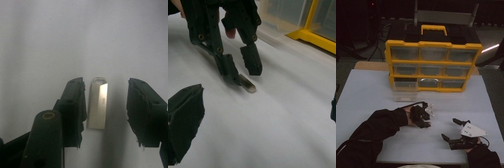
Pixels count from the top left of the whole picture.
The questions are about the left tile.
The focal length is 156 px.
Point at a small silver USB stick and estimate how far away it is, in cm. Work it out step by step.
Location: (97, 103)
Edges: (95, 128), (99, 77)
Span in pixels = sqrt((99 - 95)^2 + (128 - 77)^2) = 51 px
True span ≈ 3.9 cm
Depth = focal length * true span / span in pixels = 156 * 3.9 / 51 = 11.9 cm
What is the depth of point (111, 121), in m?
0.12
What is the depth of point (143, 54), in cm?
12.6
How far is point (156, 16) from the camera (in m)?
0.13
